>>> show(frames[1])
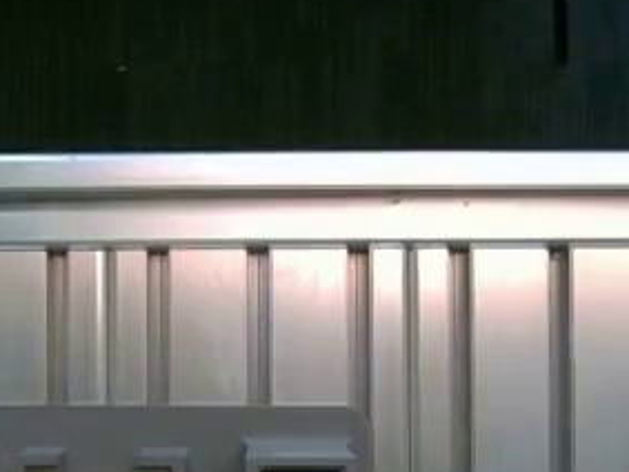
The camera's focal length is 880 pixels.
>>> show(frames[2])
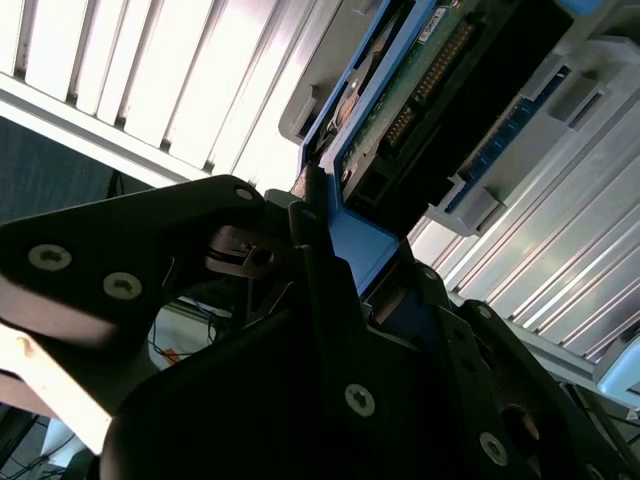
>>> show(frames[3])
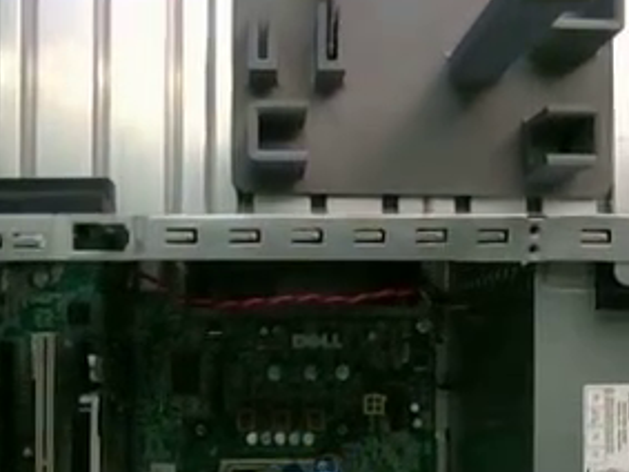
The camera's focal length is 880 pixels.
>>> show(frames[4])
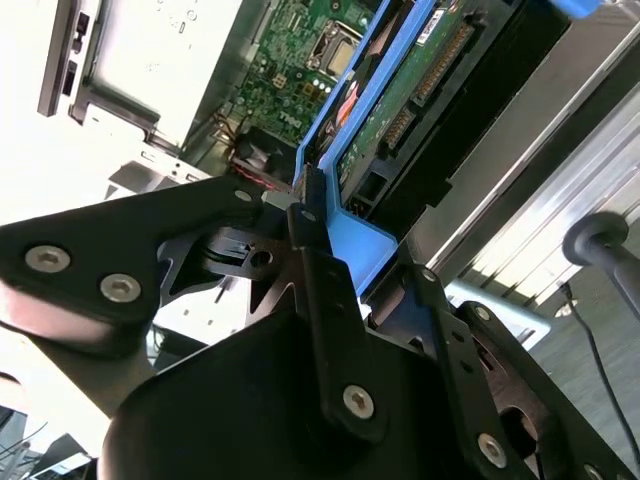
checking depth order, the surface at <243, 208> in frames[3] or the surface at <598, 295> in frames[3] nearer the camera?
the surface at <598, 295> in frames[3]
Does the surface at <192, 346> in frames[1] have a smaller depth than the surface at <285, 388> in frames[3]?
yep
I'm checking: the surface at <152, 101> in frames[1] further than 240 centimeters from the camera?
nope
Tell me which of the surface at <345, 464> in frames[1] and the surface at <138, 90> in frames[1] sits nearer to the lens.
the surface at <345, 464> in frames[1]
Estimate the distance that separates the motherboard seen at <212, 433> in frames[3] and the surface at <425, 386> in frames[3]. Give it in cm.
11.5 centimeters
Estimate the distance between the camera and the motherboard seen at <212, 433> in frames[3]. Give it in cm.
45.2 centimeters
